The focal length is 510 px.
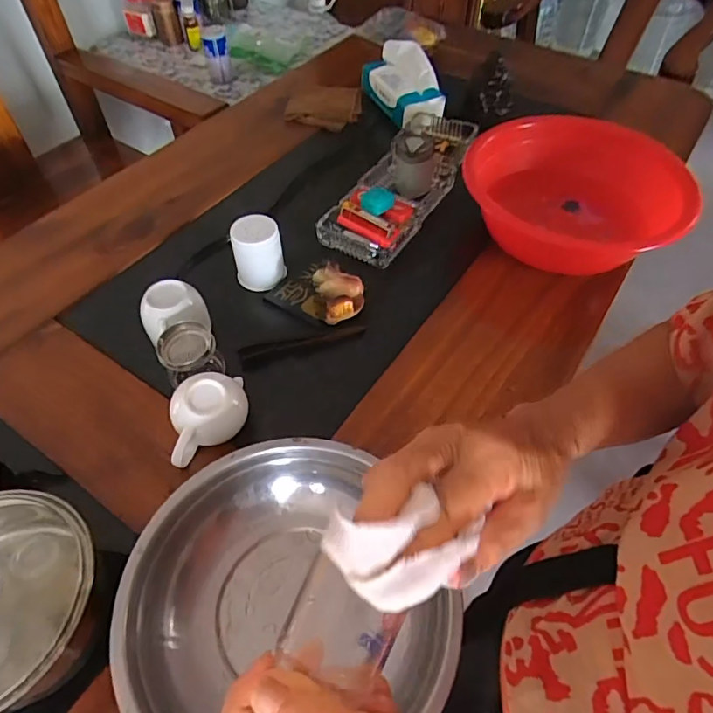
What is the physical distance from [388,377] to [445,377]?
0.069 m

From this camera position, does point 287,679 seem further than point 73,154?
No

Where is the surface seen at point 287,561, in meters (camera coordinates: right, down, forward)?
(-0.066, 0.193, 0.477)

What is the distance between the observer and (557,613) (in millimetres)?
350

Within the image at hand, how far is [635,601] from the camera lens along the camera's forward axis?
28.2 cm

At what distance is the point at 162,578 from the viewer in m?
0.415

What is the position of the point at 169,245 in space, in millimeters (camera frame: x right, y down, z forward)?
(-275, -162, 741)

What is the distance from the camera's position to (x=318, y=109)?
95.8 cm

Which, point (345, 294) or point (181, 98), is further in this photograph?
point (181, 98)

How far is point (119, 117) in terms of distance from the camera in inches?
52.62

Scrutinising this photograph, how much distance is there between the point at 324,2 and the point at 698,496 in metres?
2.060

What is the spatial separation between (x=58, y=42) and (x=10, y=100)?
40.5 cm

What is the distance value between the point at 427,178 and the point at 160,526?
650mm

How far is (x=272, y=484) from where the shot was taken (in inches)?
18.73

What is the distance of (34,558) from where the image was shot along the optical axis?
39.3 cm

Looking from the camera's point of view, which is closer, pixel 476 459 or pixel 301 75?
pixel 476 459

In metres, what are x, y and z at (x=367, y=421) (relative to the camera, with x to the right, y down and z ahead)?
(0.013, 0.075, 0.582)

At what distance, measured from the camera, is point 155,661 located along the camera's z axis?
0.381 m

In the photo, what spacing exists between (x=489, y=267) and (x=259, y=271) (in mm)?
312

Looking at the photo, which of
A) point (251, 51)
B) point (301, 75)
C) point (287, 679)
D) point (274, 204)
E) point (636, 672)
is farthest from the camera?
point (251, 51)

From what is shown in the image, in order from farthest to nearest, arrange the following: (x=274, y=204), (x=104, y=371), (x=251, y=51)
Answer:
(x=251, y=51) → (x=274, y=204) → (x=104, y=371)

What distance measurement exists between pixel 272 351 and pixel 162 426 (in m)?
0.151

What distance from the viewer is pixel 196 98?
111.1 cm
